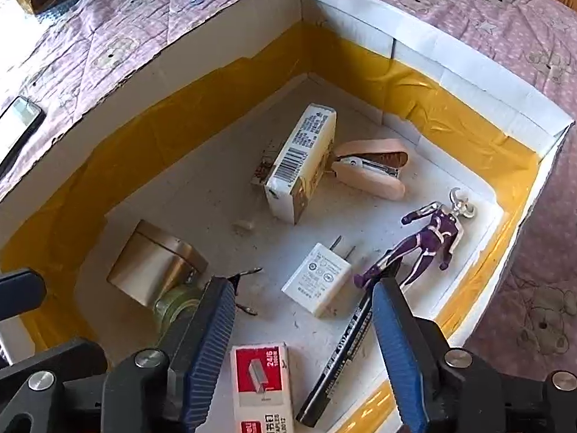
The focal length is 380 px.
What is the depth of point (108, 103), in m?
0.200
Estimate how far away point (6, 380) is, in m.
0.068
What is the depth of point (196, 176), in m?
0.308
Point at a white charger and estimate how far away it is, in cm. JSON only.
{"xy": [317, 279], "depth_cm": 24.1}
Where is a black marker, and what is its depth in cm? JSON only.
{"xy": [338, 362], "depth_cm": 22.2}
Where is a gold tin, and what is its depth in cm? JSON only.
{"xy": [154, 260], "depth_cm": 22.7}
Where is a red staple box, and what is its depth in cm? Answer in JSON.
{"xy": [263, 394], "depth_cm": 21.1}
